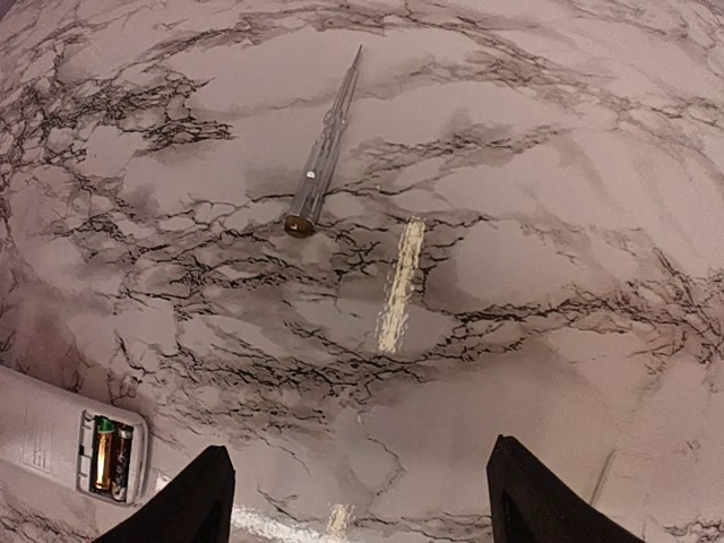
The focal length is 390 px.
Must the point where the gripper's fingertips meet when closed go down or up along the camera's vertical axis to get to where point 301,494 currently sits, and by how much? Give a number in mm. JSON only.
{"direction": "down", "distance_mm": 56}

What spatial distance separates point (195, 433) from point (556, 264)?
0.660 ft

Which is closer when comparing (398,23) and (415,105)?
(415,105)

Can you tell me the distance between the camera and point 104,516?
0.163 metres

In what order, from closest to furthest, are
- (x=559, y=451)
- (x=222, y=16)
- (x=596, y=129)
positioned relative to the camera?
(x=559, y=451) < (x=596, y=129) < (x=222, y=16)

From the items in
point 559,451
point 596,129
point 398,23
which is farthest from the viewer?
point 398,23

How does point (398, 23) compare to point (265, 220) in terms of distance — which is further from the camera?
point (398, 23)

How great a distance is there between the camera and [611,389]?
0.160 m

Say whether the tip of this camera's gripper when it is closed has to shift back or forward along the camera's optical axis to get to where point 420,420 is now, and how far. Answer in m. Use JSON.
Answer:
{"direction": "forward", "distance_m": 0.073}

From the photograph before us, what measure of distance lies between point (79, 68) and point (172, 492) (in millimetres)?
365

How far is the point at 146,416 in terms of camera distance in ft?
0.583

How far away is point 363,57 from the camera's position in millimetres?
224

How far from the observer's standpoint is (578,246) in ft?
0.594

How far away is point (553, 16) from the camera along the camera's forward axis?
22.6 centimetres

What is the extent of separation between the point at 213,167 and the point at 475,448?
8.02 inches

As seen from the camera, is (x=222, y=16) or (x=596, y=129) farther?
(x=222, y=16)

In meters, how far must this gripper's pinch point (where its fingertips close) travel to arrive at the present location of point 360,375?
0.081

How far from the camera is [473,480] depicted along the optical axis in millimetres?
157

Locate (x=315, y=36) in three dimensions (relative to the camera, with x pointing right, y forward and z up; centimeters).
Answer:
(-2.6, 23.3, 15.8)

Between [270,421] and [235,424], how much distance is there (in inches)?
0.72

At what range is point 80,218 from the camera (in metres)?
0.214

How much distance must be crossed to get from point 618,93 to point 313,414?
27.4cm

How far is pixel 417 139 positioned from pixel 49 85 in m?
0.343

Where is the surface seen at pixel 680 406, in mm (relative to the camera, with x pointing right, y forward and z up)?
(179, 152, -76)

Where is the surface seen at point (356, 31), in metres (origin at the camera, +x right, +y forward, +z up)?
(0.002, 0.232, 0.161)

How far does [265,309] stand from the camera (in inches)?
7.37

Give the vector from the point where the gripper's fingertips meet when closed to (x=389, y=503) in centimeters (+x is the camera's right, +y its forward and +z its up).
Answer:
(1.5, 6.4, -5.8)
